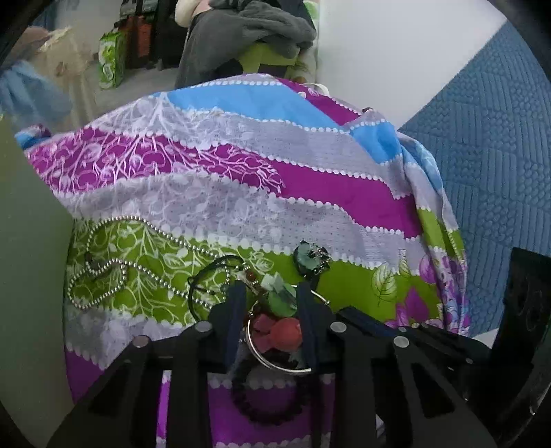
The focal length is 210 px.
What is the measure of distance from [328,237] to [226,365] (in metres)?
0.142

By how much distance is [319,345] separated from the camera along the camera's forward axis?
2.81 inches

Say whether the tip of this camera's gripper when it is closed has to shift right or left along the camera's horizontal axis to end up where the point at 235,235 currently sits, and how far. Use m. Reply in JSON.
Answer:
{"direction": "left", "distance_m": 0.027}

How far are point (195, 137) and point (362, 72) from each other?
20.30 inches

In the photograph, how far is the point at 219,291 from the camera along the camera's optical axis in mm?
140

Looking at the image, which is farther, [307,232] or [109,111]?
[109,111]

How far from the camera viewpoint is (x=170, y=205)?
0.454ft

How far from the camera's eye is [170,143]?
0.167 meters

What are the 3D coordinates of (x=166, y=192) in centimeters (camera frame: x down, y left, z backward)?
(-2.8, 7.3, -13.5)

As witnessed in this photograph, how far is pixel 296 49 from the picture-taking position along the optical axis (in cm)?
41.7

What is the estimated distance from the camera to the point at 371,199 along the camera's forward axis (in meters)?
0.229

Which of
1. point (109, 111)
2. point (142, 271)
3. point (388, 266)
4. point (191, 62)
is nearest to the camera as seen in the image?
point (142, 271)

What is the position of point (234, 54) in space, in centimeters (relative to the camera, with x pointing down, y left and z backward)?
(-45.2, 9.4, -39.7)

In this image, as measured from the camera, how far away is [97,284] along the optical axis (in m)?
0.107

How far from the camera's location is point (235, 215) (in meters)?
0.167

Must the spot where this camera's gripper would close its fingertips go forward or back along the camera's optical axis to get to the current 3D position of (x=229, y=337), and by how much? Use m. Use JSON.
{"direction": "back", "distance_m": 0.054}

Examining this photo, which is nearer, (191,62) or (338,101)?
(338,101)

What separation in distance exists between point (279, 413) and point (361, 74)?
0.674 meters

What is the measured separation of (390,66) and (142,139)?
1.717ft

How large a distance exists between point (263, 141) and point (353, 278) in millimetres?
163

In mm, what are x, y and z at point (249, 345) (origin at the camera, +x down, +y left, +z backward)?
(74, 14, -123)

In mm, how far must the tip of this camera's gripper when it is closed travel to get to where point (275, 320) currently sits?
25

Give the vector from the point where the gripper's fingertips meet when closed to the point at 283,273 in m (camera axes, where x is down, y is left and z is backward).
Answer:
(-0.002, -0.010, -0.032)

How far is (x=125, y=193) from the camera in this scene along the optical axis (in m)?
0.122

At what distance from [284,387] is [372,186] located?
0.752 ft

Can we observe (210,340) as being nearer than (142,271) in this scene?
Yes

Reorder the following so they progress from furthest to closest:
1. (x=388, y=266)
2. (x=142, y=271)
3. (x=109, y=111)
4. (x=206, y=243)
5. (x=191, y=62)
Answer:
1. (x=109, y=111)
2. (x=191, y=62)
3. (x=388, y=266)
4. (x=206, y=243)
5. (x=142, y=271)
